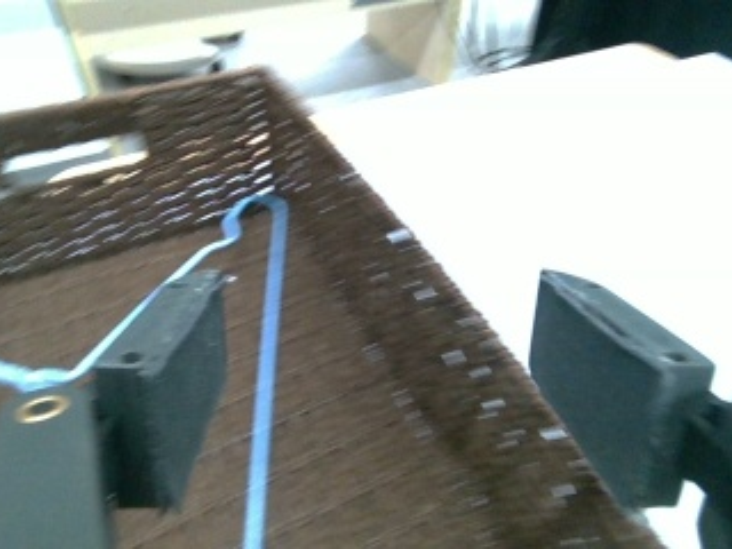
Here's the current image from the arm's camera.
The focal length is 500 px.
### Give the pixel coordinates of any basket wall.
column 14, row 229

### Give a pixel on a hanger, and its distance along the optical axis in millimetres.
The camera can't see the hanger from here.

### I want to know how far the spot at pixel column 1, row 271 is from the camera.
The camera is 323 millimetres from the spot at pixel column 1, row 271.

